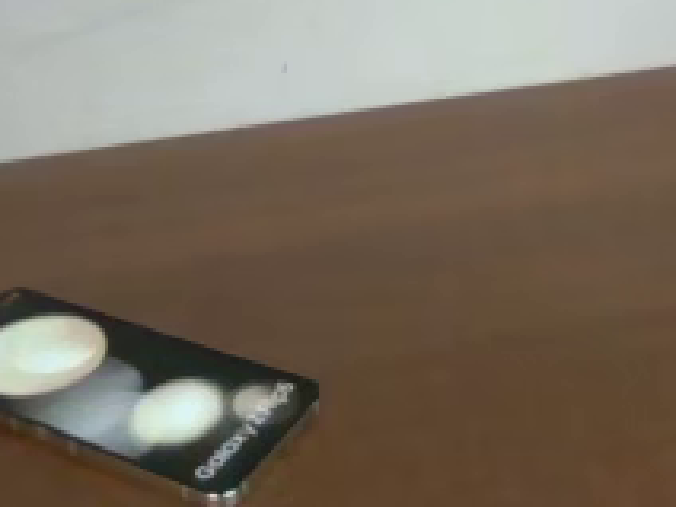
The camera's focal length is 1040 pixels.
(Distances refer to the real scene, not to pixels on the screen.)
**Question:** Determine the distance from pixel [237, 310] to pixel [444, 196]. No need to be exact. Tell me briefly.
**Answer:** roughly 144 millimetres

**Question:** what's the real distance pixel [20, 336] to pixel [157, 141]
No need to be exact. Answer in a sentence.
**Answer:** I'd say 216 millimetres.

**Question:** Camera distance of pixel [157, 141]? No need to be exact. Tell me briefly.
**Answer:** Close to 628 millimetres.

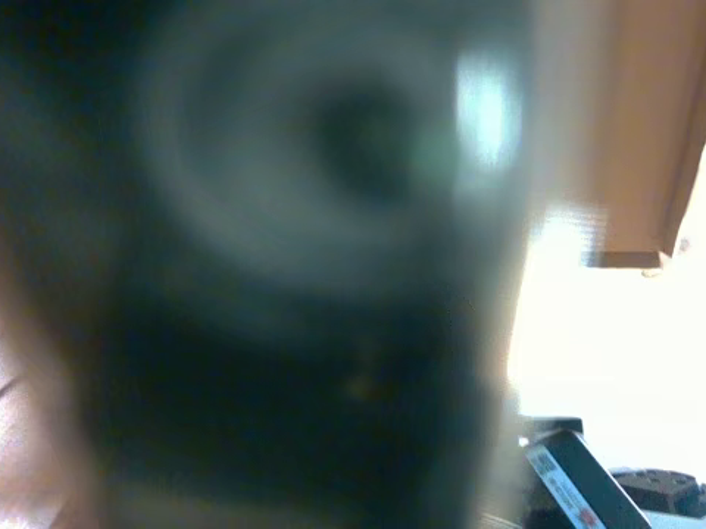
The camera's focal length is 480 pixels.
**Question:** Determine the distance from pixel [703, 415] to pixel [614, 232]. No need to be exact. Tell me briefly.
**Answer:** roughly 2278 millimetres

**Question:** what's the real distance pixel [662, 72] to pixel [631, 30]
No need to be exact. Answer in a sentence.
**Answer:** I'd say 91 millimetres.

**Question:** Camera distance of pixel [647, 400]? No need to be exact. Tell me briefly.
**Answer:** Close to 2399 millimetres.

